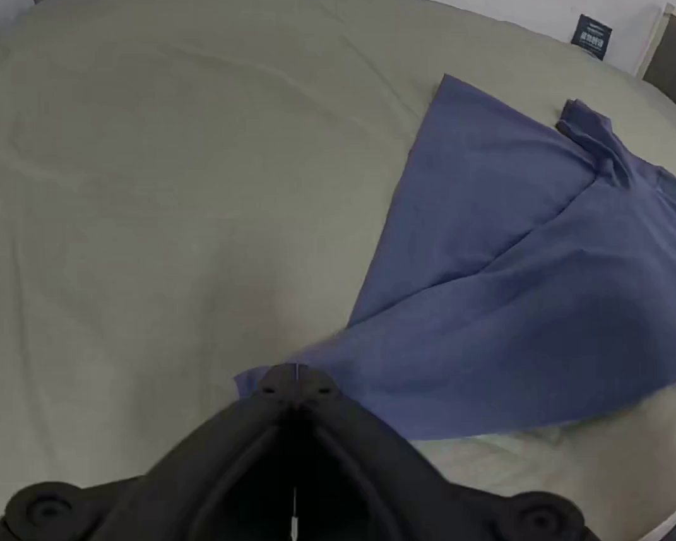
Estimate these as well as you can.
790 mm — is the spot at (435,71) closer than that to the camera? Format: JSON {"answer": true}
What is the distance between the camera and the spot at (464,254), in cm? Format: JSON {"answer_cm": 25.3}
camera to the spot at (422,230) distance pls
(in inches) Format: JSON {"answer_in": 10.2}
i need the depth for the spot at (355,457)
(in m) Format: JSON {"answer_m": 0.074}
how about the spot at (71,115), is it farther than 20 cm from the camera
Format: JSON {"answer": true}
